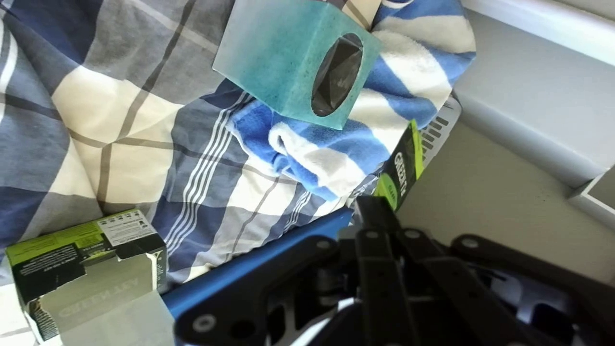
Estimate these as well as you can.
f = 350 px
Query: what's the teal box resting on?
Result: a striped towel and checkered bedding
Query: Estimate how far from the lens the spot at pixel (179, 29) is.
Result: About 364 mm.
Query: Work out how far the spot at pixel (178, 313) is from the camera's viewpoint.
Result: About 660 mm.
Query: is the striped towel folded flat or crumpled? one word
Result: crumpled
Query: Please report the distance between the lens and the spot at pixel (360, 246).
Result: About 119 mm.
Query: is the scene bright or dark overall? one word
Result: bright
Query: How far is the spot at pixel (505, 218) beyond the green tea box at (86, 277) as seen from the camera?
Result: About 985 mm.
